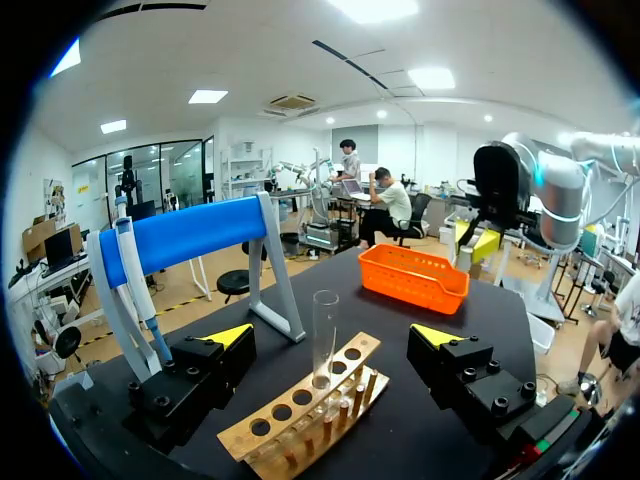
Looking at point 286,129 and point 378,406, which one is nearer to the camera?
point 378,406

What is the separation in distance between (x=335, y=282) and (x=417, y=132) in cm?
541.2

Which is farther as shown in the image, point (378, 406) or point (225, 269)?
point (225, 269)

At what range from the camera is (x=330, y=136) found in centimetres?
596.8

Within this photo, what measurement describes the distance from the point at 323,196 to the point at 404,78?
225.0 centimetres

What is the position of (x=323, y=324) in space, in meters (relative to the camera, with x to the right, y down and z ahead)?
(-0.005, 0.062, 0.169)

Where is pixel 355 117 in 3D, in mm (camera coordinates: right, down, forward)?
(634, -3283, 4511)

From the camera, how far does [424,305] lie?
474 mm

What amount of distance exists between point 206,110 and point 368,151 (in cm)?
430.3

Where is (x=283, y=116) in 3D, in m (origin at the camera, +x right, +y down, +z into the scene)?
(-1.087, -3.122, 4.182)

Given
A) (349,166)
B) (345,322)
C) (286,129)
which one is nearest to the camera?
(345,322)

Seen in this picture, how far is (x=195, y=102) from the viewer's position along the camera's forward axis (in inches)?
97.97

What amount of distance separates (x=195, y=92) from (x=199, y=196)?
336.4 centimetres

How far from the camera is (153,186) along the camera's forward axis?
12.292ft

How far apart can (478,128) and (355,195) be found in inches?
152.07

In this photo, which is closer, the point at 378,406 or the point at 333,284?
the point at 378,406

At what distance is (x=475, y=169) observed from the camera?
0.734ft

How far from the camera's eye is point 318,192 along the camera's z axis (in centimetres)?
297.5

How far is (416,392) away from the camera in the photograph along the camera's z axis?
0.260 meters

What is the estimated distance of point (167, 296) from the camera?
5.628 ft

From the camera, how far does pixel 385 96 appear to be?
305.9 cm

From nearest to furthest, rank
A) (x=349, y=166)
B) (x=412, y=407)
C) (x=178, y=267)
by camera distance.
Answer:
1. (x=412, y=407)
2. (x=178, y=267)
3. (x=349, y=166)

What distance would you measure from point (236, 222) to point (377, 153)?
19.139 feet
